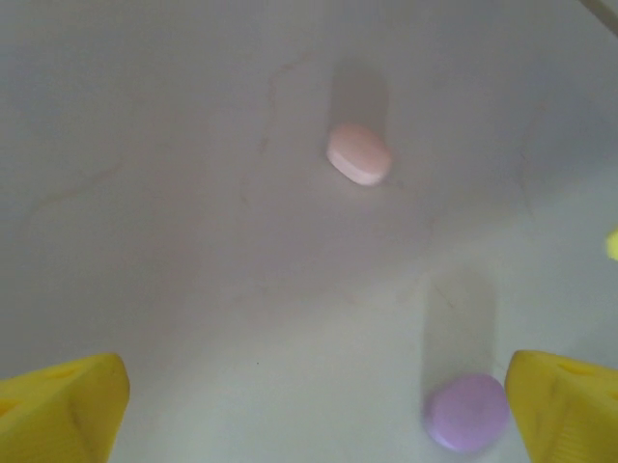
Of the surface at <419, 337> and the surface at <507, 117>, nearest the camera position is the surface at <419, 337>.
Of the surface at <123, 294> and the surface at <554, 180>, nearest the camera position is the surface at <123, 294>.
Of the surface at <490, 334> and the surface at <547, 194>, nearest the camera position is the surface at <490, 334>.
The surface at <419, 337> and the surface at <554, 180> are 22.8 cm apart.
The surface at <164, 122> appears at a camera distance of 33.7 cm.
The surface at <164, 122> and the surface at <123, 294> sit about 15.6 cm from each other.
